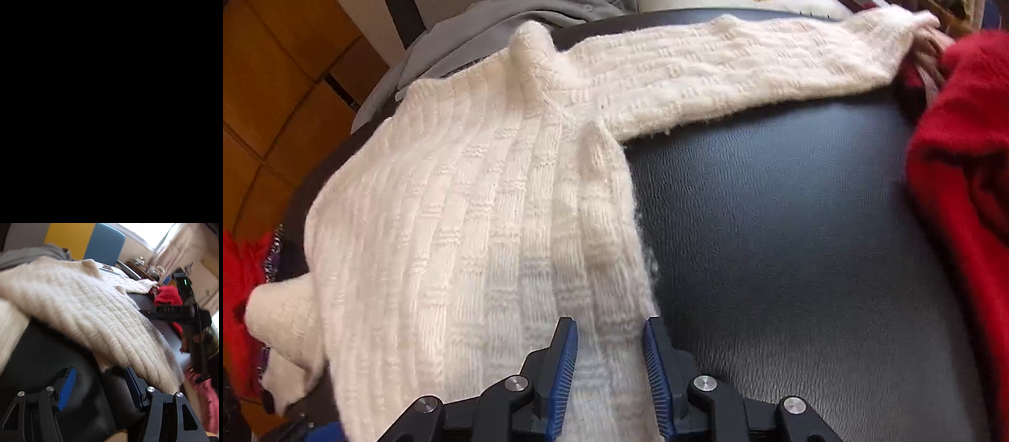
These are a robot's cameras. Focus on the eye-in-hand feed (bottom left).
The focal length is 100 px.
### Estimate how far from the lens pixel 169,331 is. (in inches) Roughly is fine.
15

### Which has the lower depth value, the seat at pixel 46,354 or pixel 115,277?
seat at pixel 46,354

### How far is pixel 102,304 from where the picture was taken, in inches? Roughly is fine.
7

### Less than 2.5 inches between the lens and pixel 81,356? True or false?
False

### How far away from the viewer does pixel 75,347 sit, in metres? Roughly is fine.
0.15

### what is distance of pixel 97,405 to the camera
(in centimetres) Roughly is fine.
11

